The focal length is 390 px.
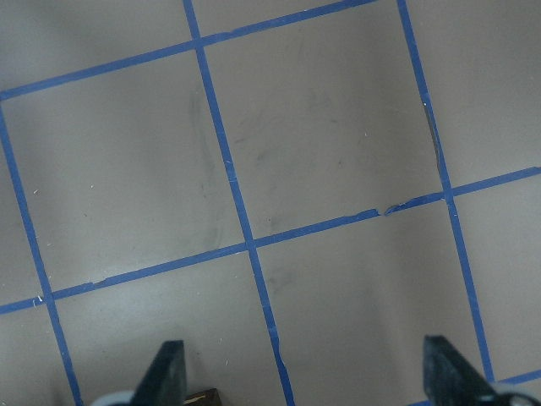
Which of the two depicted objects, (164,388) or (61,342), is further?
(61,342)

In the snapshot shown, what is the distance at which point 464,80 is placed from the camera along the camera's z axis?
45.0cm

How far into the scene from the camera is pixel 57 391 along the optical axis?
18.25 inches

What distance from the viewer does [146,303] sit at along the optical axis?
0.460 m

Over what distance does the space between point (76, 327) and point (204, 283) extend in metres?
0.159

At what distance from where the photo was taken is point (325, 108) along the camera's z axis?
17.73 inches

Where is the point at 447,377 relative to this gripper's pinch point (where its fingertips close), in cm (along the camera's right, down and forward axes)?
(4.4, -0.3, -3.6)

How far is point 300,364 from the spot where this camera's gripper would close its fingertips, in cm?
33.3

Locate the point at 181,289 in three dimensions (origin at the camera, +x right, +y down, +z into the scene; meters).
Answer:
(-0.106, 0.100, 0.460)

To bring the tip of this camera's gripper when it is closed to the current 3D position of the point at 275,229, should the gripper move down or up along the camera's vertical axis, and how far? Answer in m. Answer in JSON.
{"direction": "up", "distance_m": 0.029}

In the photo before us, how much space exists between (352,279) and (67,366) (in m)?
0.352

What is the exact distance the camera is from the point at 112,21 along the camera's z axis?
0.442 m

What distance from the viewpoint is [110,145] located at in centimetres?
45.0

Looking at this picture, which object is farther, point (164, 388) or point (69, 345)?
point (69, 345)

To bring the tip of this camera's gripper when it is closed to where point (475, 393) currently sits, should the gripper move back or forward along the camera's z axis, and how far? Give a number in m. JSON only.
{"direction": "back", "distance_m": 0.051}

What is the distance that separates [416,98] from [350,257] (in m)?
0.199

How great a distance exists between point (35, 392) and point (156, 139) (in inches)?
13.12

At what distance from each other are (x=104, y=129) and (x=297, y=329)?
322 mm

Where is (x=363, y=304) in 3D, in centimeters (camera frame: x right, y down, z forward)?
(10.8, 11.8, 46.3)

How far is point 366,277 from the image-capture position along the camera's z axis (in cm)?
46.1

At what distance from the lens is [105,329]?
1.512 feet

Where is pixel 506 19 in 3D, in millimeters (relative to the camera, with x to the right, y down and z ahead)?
(270, -213, 447)

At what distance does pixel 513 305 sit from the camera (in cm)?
46.4

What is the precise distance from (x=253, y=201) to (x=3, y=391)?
0.373m
